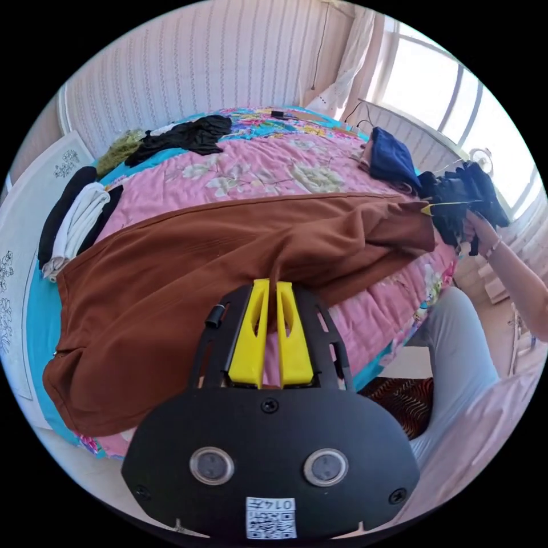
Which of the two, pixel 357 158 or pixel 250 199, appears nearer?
pixel 250 199

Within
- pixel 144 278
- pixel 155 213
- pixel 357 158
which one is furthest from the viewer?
pixel 357 158

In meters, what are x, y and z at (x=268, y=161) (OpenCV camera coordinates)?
(-0.027, -0.388, 0.444)

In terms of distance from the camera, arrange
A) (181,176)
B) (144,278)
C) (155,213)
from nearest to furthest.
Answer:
(144,278) → (155,213) → (181,176)

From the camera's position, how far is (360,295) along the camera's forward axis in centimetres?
26.9

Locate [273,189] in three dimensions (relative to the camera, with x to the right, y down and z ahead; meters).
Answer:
(-0.009, -0.237, 0.388)

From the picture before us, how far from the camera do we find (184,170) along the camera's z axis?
401mm

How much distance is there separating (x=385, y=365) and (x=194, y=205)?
56.8cm

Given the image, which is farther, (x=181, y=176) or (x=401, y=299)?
(x=181, y=176)

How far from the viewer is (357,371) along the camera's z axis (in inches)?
8.89

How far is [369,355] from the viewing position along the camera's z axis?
235 millimetres

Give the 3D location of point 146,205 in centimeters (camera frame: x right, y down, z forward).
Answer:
(-35.2, -20.1, 32.1)

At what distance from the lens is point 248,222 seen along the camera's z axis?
1.018 ft

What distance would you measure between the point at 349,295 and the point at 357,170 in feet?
1.766

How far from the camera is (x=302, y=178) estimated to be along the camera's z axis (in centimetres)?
42.5

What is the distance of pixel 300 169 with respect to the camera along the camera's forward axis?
0.445 metres

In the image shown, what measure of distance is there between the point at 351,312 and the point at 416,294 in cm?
19.9

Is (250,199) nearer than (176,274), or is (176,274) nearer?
(176,274)

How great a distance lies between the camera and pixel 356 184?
1.440 ft

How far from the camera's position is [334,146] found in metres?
0.574

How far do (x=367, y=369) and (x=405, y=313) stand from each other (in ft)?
0.465

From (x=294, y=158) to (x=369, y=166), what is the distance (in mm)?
307

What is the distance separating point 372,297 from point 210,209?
37.8 cm
